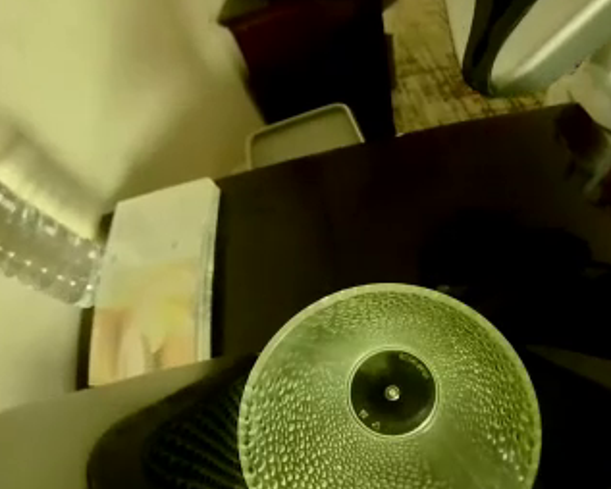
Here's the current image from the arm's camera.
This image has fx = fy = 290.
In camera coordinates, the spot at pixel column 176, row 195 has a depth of 269 millimetres.
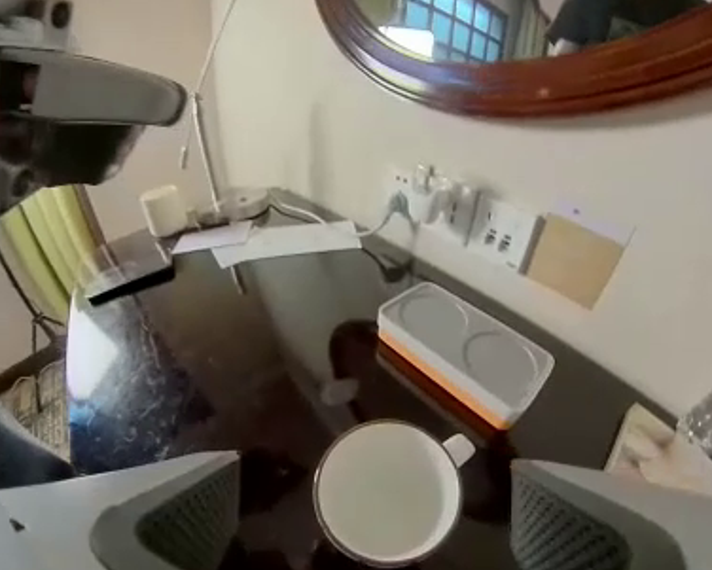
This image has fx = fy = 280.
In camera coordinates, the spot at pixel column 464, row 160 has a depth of 375 millimetres.
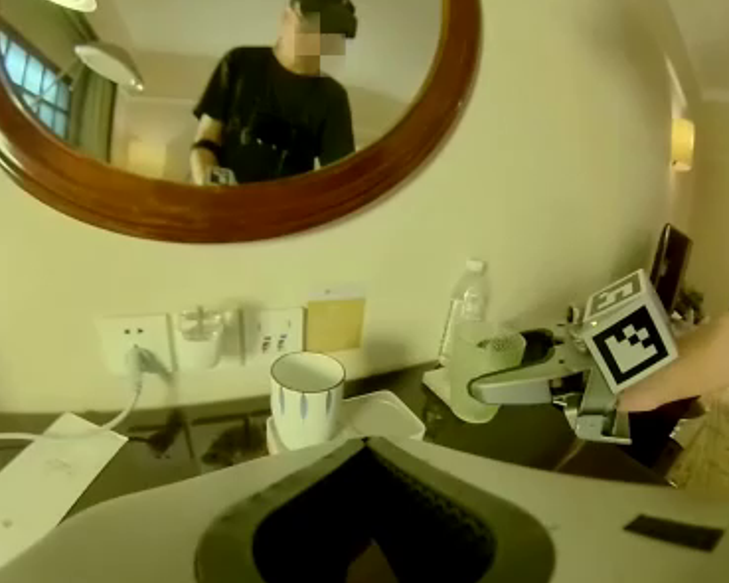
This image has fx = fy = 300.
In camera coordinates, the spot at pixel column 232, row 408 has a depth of 412 millimetres.
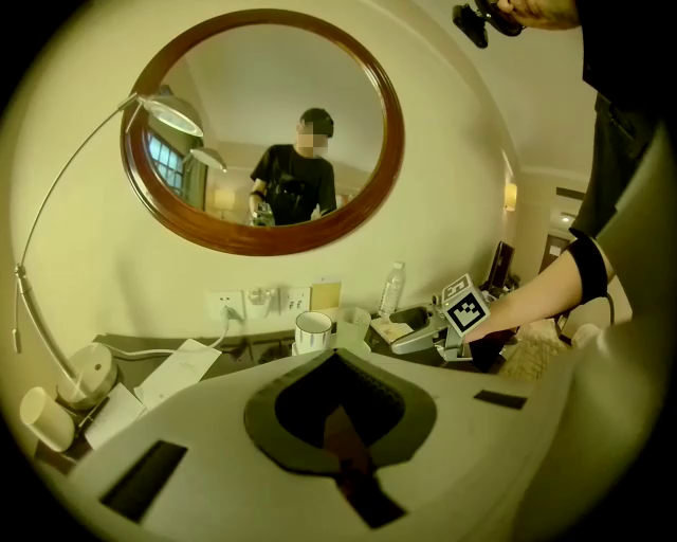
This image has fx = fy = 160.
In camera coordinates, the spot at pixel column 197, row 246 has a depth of 309 millimetres.
